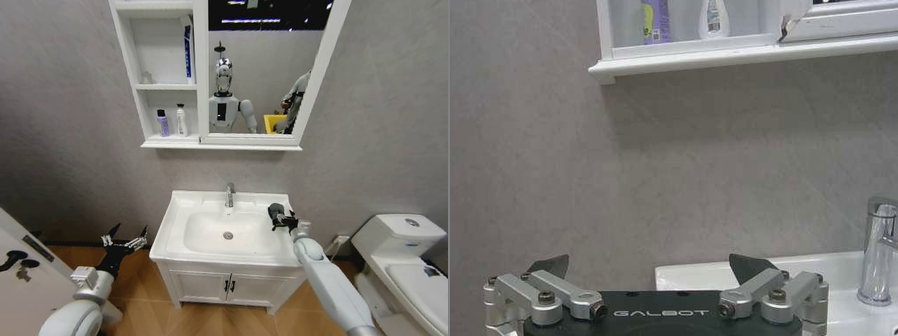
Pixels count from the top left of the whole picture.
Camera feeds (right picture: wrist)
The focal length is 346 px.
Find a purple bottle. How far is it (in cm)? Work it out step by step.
Location: (654, 6)
Edge pixels: (643, 7), (668, 5)
Size in the image = √((668 - 643)² + (7 - 5)²) = 25 px
Real size ≈ 4.0 cm
Depth = focal length · real size / size in the image = 346 · 4.0 / 25 = 55.4 cm
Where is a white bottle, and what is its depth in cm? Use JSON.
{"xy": [714, 4], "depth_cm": 54.6}
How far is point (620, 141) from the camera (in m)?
0.662
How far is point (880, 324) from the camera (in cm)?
57.2
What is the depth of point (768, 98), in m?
0.639
